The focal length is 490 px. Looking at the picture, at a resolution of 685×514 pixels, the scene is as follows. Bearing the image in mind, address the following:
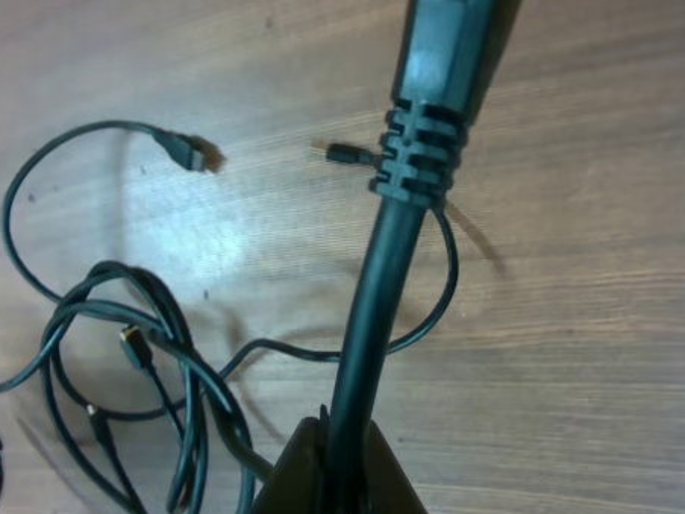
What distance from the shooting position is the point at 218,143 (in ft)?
1.15

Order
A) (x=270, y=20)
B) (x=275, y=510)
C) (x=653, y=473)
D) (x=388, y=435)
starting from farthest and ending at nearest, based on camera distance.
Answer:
(x=270, y=20) > (x=388, y=435) > (x=653, y=473) > (x=275, y=510)

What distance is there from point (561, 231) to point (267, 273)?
0.612 feet

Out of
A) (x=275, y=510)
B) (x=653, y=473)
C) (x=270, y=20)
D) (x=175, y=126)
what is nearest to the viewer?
(x=275, y=510)

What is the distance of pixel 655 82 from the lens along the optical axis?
10.23 inches

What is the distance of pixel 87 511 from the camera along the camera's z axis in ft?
1.28

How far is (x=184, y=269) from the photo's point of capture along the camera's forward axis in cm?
36.1

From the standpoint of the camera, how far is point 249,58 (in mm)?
343

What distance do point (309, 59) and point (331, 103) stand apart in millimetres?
34

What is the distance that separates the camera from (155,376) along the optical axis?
14.44 inches

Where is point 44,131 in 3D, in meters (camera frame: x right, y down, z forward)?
(-0.249, -0.105, 0.408)

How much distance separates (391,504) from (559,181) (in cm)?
25.5

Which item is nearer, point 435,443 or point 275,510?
point 275,510

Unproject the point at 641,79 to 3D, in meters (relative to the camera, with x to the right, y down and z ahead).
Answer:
(0.160, -0.095, 0.262)

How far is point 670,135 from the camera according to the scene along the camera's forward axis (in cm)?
25.7

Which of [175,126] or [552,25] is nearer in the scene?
[552,25]

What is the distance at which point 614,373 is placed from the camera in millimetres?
266

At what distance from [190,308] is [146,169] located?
0.11 m

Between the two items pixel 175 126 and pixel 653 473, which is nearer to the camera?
pixel 653 473

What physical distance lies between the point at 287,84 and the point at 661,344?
0.27 meters

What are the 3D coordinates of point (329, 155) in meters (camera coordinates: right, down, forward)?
(-0.008, -0.066, 0.321)

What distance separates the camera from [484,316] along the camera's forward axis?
289mm

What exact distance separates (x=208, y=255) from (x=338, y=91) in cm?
14.6
